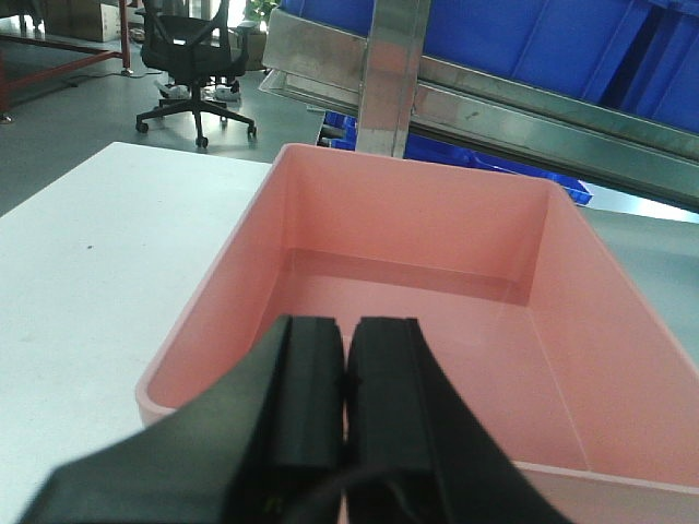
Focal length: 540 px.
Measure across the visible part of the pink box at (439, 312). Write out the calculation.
True size ~ 24.5 cm
Edges: (202, 280), (679, 345)
Size in the image = sqrt((679 - 202)**2 + (345 - 280)**2) = 481 px
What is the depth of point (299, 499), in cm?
7.4
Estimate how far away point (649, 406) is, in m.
0.287
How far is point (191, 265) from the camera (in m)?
0.474
